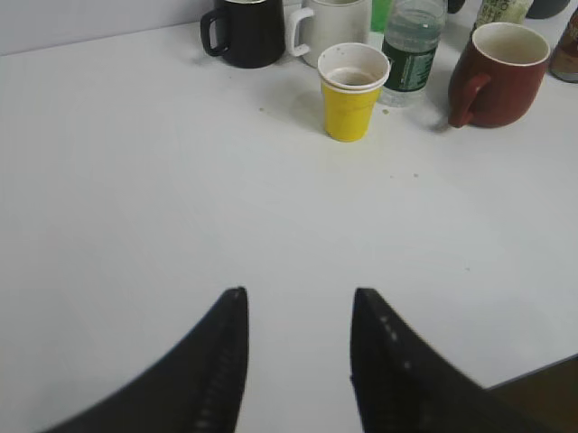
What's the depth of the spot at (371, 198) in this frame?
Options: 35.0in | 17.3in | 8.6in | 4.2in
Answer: 17.3in
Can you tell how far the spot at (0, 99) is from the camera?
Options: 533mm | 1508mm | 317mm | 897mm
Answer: 533mm
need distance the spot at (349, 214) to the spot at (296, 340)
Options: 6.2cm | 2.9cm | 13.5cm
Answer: 13.5cm
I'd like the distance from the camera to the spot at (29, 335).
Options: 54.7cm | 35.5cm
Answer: 35.5cm
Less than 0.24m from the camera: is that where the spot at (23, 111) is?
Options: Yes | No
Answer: No
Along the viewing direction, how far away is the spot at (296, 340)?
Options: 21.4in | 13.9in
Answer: 13.9in
